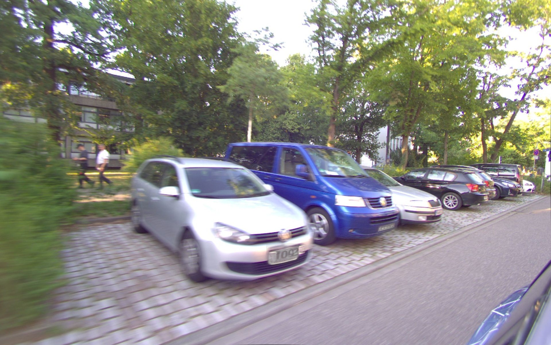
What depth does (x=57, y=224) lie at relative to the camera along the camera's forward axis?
16.3 ft

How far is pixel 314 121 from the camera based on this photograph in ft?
91.1

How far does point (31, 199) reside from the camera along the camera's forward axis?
4732mm

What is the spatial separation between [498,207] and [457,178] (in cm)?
239

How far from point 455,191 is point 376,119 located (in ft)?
55.2

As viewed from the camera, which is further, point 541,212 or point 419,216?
point 541,212

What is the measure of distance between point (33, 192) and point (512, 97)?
100 feet

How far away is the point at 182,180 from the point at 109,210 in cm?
302

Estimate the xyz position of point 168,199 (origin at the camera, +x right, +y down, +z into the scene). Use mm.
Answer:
(-1531, 433, 4208)

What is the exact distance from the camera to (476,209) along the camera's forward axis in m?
10.00

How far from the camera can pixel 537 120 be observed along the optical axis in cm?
4283

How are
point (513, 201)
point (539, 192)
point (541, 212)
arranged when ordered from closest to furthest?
point (541, 212) → point (513, 201) → point (539, 192)

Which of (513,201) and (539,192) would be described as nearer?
(513,201)

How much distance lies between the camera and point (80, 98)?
115 feet

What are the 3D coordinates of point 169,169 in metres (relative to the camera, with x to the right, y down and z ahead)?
(-1.70, 0.01, 4.74)

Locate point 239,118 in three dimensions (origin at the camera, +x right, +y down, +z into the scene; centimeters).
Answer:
(-192, -290, 1699)

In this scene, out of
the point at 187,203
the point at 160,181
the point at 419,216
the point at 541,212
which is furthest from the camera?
the point at 541,212

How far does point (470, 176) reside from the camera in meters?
9.88

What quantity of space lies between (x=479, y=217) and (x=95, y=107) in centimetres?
4137

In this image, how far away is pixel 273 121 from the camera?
39.1 m

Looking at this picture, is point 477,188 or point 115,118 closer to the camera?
point 477,188

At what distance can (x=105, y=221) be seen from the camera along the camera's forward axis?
238 inches

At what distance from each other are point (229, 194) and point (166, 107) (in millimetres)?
15758
